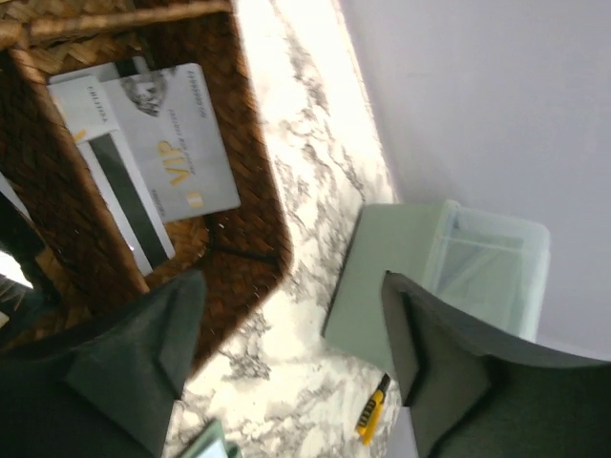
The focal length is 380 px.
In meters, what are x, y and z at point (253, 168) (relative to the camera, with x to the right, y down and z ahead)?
(-0.032, -0.038, 0.216)

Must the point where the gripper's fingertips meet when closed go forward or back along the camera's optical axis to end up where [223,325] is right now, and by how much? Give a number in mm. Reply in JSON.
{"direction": "forward", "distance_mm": 58}

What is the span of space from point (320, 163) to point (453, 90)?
17.3 centimetres

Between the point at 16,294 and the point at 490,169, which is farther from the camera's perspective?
the point at 490,169

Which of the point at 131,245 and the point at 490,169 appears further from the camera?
the point at 490,169

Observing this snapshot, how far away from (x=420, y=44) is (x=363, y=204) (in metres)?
0.200

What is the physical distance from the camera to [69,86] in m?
0.180

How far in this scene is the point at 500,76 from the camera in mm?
376

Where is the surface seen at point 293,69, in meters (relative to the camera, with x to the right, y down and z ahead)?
(-0.014, -0.148, 0.336)

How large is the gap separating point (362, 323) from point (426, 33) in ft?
1.030

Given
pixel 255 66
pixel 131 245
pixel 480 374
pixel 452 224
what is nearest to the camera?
pixel 480 374

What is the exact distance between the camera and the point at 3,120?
13.5cm

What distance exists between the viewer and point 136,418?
0.307 feet

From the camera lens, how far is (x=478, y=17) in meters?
0.339

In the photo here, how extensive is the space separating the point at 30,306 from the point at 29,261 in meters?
0.023

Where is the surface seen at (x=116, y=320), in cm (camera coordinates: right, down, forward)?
(-4.9, 2.2, 9.5)

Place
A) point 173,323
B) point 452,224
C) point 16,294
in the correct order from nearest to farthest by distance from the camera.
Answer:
point 173,323, point 16,294, point 452,224

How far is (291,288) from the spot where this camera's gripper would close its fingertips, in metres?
0.242

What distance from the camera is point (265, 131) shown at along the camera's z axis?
31.8cm

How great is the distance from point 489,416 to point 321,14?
0.383 m

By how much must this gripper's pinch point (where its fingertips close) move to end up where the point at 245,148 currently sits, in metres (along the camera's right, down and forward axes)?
(-0.029, -0.067, 0.062)

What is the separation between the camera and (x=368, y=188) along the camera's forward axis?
50.7 centimetres

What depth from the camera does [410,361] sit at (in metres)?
0.111

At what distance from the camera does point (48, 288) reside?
18.8cm

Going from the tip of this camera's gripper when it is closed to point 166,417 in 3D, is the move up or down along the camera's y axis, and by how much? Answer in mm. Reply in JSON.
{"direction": "down", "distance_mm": 37}

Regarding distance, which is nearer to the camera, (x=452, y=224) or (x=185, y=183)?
(x=185, y=183)
